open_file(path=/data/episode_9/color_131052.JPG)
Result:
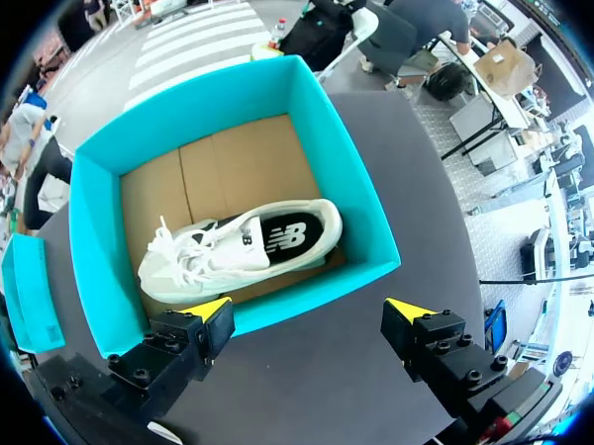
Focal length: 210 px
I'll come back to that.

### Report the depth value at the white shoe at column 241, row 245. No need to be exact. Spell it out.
twenty-one centimetres

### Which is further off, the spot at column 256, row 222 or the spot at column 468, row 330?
the spot at column 468, row 330

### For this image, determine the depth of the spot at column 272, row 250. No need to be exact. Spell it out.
twenty-six centimetres

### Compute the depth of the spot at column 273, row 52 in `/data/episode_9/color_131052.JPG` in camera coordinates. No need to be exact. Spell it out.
seventy-four centimetres

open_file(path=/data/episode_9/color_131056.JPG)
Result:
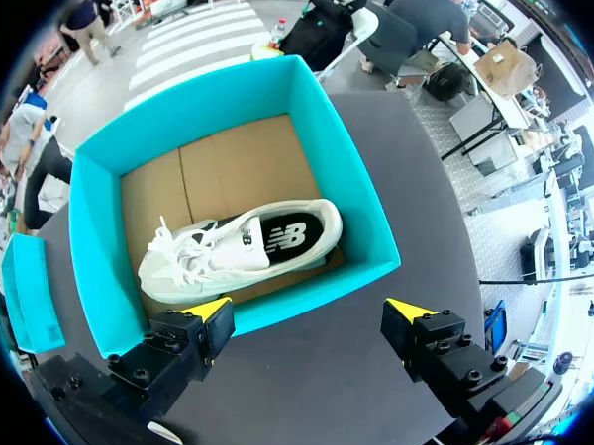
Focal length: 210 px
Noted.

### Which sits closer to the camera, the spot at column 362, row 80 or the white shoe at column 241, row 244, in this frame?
the white shoe at column 241, row 244

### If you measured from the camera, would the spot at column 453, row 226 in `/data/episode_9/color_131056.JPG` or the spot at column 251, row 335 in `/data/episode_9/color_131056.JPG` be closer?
the spot at column 251, row 335 in `/data/episode_9/color_131056.JPG`

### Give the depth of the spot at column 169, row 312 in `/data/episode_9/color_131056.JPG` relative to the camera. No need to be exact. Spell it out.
seven centimetres

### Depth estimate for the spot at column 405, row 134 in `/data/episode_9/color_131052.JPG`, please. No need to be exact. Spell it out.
thirty-nine centimetres

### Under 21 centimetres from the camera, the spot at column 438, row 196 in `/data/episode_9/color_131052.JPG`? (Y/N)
N

